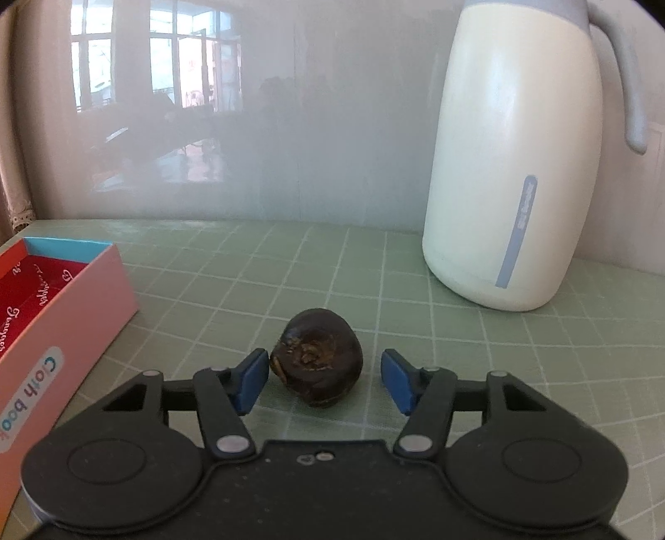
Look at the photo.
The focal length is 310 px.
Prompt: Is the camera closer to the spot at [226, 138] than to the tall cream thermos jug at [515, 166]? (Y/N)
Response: N.

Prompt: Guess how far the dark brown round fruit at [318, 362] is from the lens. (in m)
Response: 0.147 metres.

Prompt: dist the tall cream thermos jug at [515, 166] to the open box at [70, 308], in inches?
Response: 11.3 inches.

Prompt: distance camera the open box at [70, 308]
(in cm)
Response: 14.5 centimetres.

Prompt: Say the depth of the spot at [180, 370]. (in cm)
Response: 17.1 centimetres.

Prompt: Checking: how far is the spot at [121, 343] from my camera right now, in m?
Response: 0.186 metres.

